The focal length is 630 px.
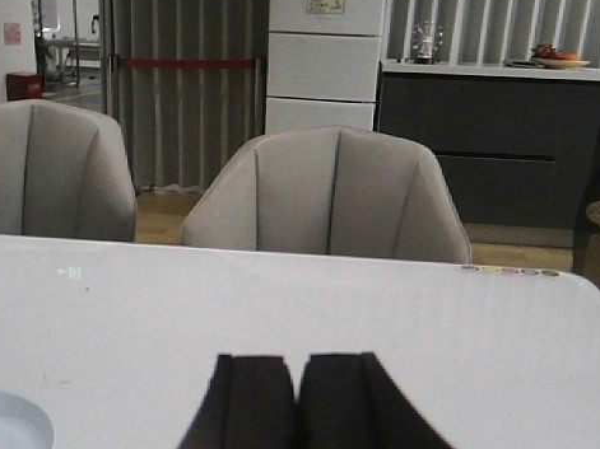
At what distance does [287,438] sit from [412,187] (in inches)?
39.03

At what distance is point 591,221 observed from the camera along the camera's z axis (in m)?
1.86

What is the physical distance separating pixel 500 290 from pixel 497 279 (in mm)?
44

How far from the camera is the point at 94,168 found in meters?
1.19

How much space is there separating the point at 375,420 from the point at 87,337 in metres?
0.62

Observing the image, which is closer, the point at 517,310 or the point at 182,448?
the point at 182,448

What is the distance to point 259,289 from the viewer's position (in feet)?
2.67

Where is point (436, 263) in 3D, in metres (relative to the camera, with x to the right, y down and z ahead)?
(0.205, 0.059, 0.947)

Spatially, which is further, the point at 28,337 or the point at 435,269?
the point at 435,269

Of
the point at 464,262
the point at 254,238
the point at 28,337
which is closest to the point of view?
the point at 28,337

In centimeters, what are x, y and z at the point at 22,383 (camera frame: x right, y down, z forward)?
(-25.5, 14.6, 57.3)

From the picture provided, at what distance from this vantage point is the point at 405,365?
2.110 feet

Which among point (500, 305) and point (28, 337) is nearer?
point (28, 337)

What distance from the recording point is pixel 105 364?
61.3 cm

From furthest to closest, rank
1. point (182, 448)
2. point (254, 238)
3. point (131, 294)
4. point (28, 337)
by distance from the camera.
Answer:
point (254, 238), point (131, 294), point (28, 337), point (182, 448)

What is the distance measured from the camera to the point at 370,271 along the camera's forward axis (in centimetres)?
89.6

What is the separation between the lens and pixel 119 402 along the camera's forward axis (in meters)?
0.55

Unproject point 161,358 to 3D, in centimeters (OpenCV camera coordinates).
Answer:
(-14.0, 13.5, 63.0)

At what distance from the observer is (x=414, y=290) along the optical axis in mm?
838

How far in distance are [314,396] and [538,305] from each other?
772 millimetres

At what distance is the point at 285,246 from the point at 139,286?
1.169ft

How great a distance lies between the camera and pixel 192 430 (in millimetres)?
94

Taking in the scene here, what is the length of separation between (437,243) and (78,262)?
54.9cm
